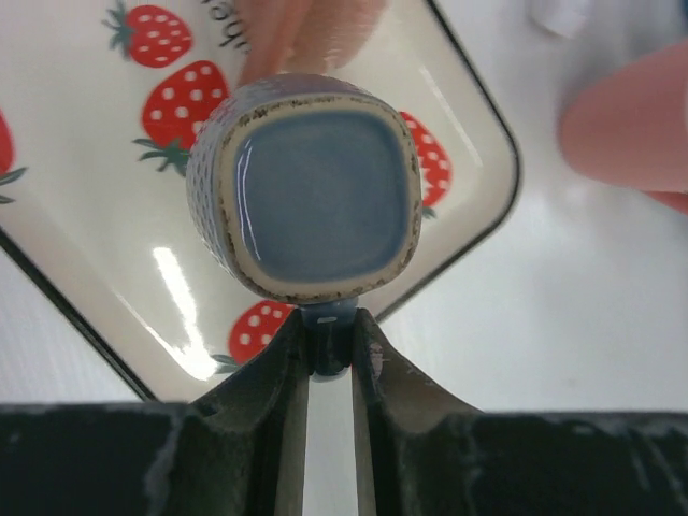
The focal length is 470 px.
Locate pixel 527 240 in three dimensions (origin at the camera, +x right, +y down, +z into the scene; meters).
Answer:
(0.124, -0.012, 0.315)

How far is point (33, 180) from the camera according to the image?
0.775ft

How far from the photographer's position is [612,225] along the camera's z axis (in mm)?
331

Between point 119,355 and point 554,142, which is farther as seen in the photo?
point 554,142

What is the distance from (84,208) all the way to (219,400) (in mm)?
210

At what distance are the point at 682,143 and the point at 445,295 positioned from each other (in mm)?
149

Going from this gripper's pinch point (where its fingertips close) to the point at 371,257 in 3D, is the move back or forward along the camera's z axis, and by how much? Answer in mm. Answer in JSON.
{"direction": "back", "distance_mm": 43}

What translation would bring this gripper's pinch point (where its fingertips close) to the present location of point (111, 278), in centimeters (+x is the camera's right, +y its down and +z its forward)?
(-12.3, -0.8, 10.1)

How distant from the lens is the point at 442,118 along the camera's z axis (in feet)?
0.942

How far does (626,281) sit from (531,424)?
1.187 feet

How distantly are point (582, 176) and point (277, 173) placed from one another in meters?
0.287

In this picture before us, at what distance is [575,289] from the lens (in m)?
0.330

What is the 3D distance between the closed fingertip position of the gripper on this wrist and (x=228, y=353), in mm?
142

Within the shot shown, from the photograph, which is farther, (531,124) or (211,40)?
(531,124)

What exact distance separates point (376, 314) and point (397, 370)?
198 millimetres

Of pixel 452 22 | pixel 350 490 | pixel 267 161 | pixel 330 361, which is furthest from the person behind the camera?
pixel 350 490

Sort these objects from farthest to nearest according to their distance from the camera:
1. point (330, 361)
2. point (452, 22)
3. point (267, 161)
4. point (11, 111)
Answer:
point (452, 22) → point (11, 111) → point (330, 361) → point (267, 161)

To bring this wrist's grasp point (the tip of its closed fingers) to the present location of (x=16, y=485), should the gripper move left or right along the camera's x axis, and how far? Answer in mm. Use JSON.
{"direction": "left", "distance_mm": 17}

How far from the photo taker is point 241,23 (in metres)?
0.253

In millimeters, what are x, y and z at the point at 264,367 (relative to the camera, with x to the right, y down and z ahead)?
(-16, 22, 94)

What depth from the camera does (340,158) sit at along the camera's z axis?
0.100m

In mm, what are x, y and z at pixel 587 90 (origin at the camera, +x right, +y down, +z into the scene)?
(154, -106, 293)

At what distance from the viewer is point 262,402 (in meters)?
0.076

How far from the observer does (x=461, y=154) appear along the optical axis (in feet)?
0.961

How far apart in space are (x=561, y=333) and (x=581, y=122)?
0.145 m

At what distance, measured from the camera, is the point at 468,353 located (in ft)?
1.031

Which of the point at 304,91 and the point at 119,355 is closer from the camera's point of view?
the point at 304,91
